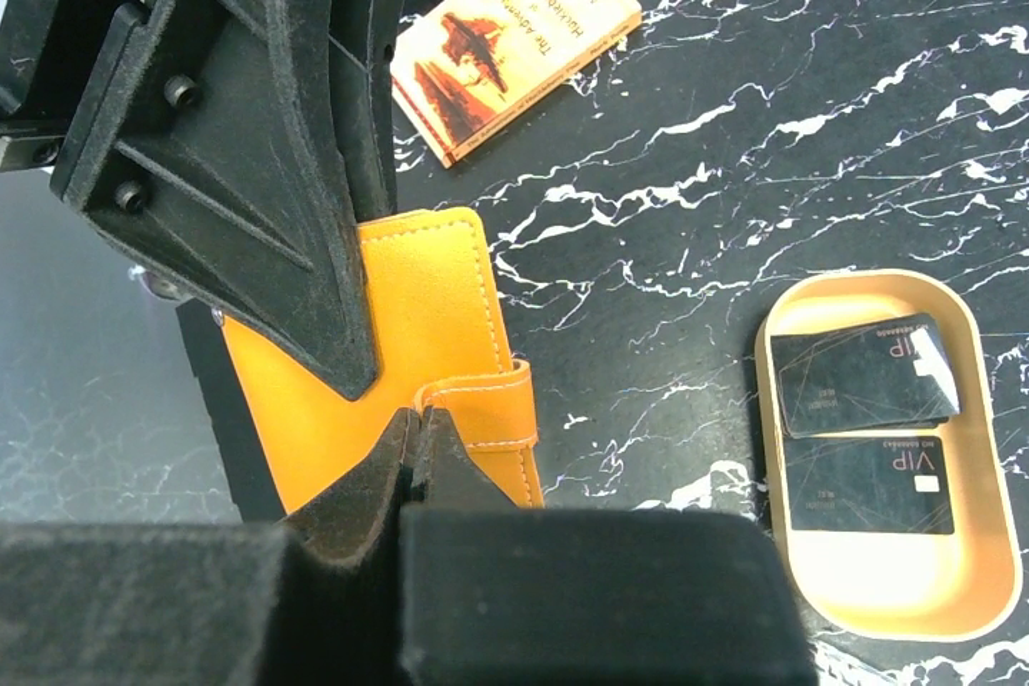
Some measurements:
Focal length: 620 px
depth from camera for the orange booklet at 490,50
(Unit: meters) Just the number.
0.451
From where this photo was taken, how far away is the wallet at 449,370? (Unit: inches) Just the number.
6.1
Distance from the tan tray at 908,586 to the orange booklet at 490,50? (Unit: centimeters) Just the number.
42.8
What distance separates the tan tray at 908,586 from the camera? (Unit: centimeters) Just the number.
33.4
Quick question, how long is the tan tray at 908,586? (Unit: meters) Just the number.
0.189
